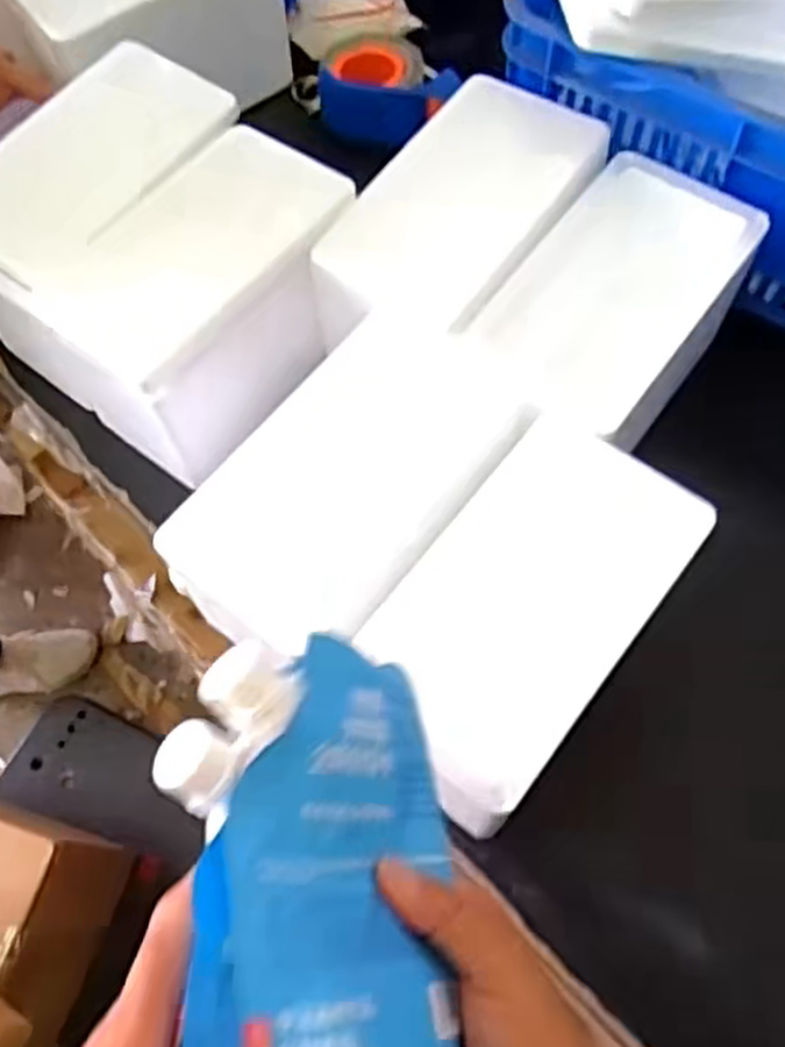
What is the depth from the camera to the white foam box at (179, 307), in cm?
65.3
